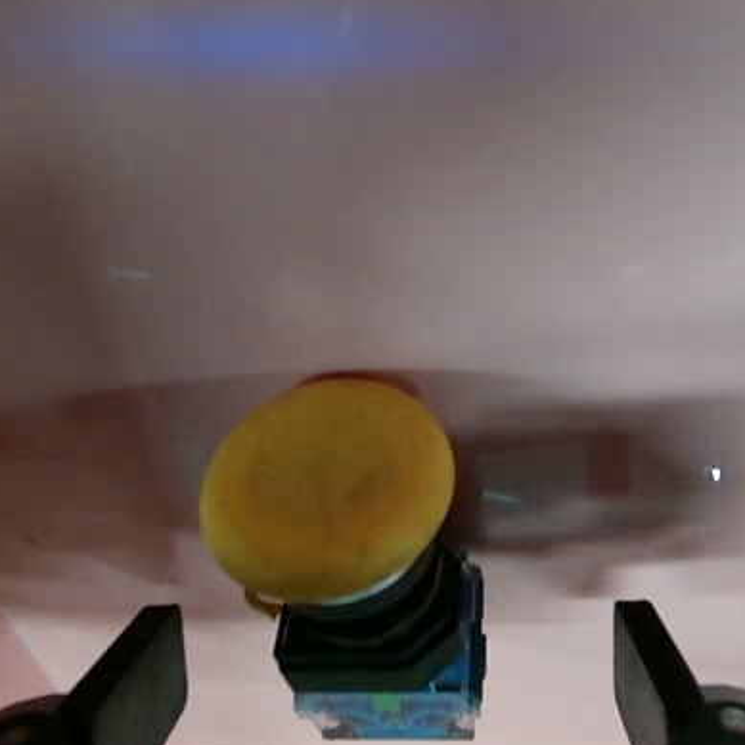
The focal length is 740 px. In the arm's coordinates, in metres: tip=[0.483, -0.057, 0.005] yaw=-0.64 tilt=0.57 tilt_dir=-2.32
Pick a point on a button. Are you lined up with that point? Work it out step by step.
Button: at (334, 500)
Going straight down, the gripper lands at: (399, 615)
Error right in the image ≈ -0.004 m
Error up in the image ≈ 0.063 m
Image right, in the arm's axes = (cos(yaw), sin(yaw)) = (cos(-0.64), sin(-0.64)) = (0.802, -0.597)
Image up, in the arm's axes = (-sin(yaw), cos(yaw)) = (0.597, 0.802)
Move = error right * image right + error up * image up = -0.004 * (0.802, -0.597) + 0.063 * (0.597, 0.802) = (0.034, 0.053) m
Goal = tip + move = (0.483, -0.057) + (0.034, 0.053) = (0.517, -0.004) m
Distance to move = sqrt(0.034^2 + 0.053^2) = 0.063 m
Lined up (within 0.02 m)? 0.063 >= 0.02, so no
